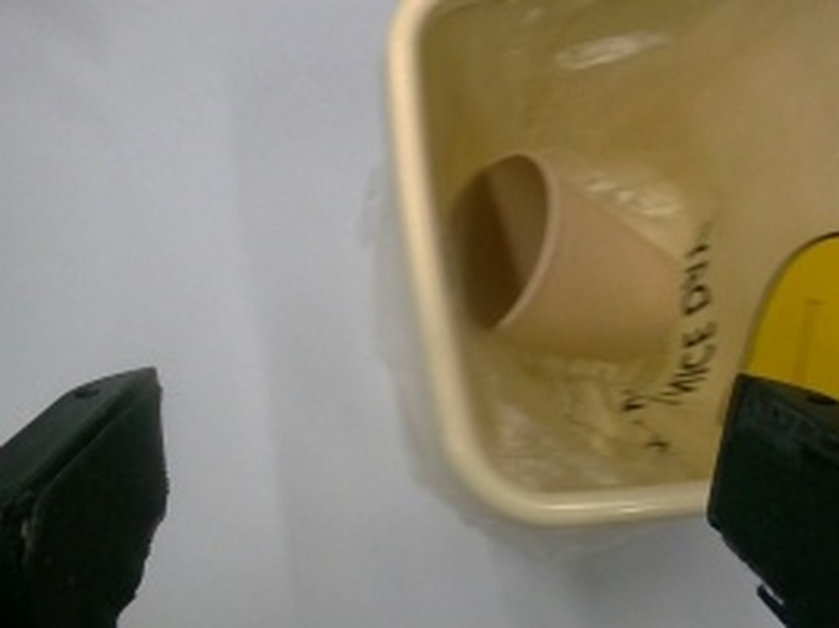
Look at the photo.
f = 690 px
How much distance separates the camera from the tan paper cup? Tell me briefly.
24 centimeters, roughly.
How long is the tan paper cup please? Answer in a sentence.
I'd say 10 centimeters.
